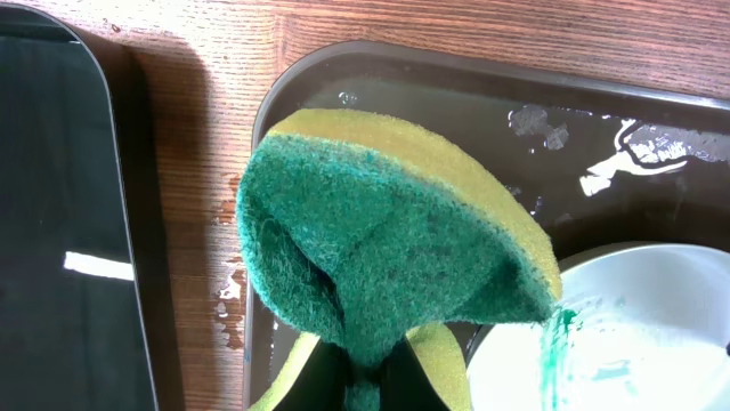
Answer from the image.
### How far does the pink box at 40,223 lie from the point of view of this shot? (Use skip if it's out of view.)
skip

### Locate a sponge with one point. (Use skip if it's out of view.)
388,230

